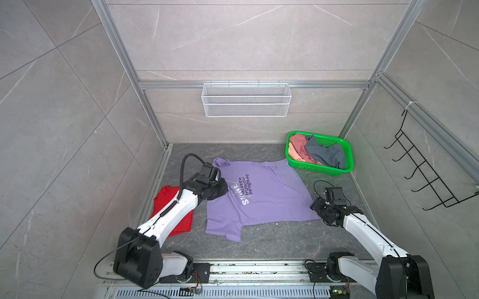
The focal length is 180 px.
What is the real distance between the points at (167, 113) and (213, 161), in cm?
39.9
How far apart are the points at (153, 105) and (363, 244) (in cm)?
114.8
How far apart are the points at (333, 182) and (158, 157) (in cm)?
111.1
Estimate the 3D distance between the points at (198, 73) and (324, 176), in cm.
88.8
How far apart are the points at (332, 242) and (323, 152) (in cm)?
48.4
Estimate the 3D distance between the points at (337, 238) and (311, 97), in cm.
73.4
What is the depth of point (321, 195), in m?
0.986
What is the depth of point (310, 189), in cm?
100.8
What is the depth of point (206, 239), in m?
0.838
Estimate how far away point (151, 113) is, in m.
1.044
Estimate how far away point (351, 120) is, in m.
1.096
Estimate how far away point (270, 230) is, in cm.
86.8
